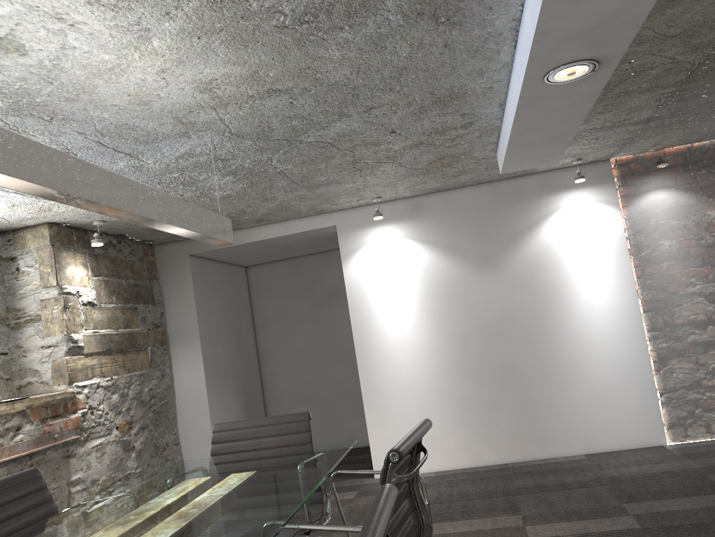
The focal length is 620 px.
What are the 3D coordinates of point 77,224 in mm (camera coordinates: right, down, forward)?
(-1882, -294, 4167)

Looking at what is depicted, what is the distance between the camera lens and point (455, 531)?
134 inches

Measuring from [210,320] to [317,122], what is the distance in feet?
9.86

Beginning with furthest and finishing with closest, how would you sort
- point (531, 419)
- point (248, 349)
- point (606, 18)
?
point (248, 349) > point (531, 419) > point (606, 18)

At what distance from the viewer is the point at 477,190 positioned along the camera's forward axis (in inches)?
192

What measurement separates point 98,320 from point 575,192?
11.9 feet

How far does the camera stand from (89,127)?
2.55 m

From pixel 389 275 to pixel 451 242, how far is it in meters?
0.55

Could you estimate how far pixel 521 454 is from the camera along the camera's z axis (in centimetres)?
468

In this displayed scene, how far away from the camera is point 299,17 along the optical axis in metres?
1.94

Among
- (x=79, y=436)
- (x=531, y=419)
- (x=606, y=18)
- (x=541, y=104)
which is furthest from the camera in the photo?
(x=531, y=419)

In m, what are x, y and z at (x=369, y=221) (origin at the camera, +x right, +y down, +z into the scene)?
(0.10, -0.38, 5.00)

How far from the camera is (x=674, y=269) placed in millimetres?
3729

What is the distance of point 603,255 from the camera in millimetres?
4674

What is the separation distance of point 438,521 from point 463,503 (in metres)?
0.32

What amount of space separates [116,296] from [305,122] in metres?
2.44

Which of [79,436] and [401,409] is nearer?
[79,436]

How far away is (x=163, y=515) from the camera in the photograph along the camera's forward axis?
184 cm

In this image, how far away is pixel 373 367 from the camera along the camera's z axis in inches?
194

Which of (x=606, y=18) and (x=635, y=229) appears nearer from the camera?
(x=606, y=18)

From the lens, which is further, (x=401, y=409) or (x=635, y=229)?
(x=401, y=409)

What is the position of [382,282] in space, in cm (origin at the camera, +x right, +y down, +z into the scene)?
(20, 11, 495)

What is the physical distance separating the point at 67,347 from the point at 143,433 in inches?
39.5
